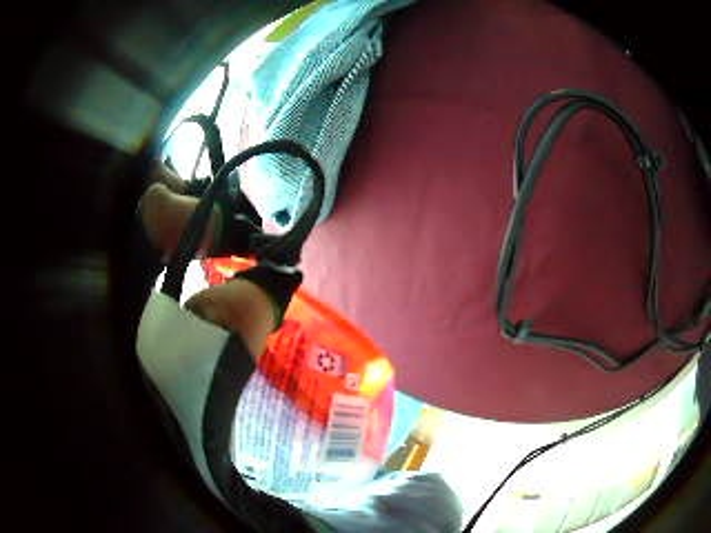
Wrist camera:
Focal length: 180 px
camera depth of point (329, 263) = 8 in
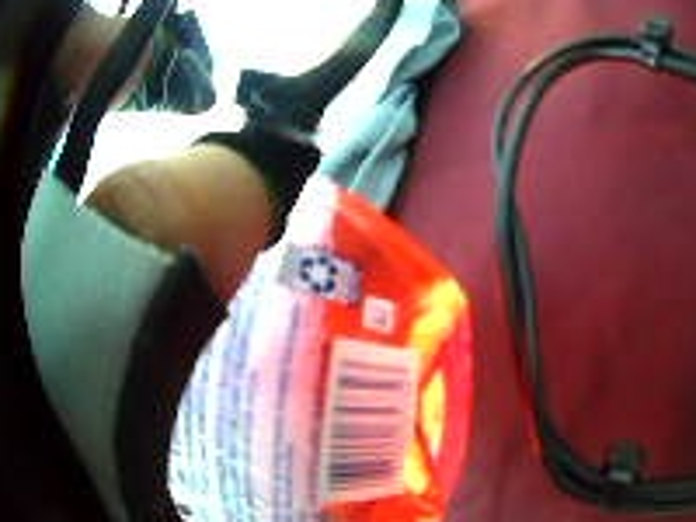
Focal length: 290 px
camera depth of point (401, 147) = 7 in
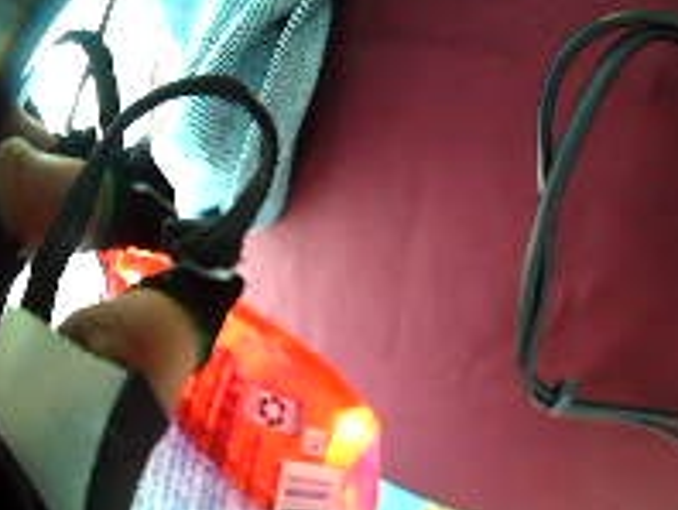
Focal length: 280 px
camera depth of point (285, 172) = 6 in
